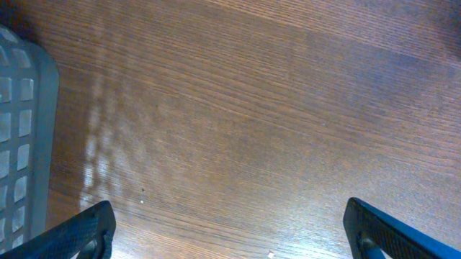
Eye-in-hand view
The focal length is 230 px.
In the wrist camera image, does the gripper need to move up or down to point straight at the grey ribbed bin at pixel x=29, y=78? Reply in plain English.
Answer:
Go up.
Could you work out how far sideways the hand needs to shift to line up with the grey ribbed bin? Report lengths in millimetres. Reply in plain English.
Answer:
196 mm to the left, more or less.
Please estimate how far the grey ribbed bin lies ahead of the gripper tips along its pointing axis. Report lengths in millimetres. Reply in plain English.
Answer:
About 154 mm, forward only.
